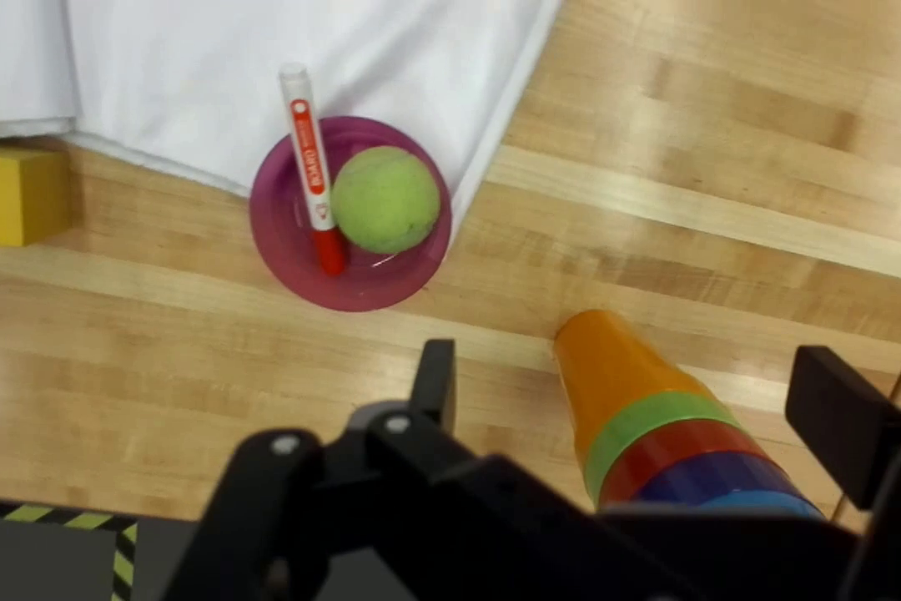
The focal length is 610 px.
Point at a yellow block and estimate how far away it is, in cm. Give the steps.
Position in the image: (24, 198)
Endpoints: (28, 147), (28, 245)
Apparent span = 245 - 147 = 98 px
Actual span ~ 5.7 cm
Depth = focal length * actual span / apparent span = 610 * 5.7 / 98 = 35.5 cm
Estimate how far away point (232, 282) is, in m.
0.416
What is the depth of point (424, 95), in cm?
39.4
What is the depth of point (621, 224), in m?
0.434
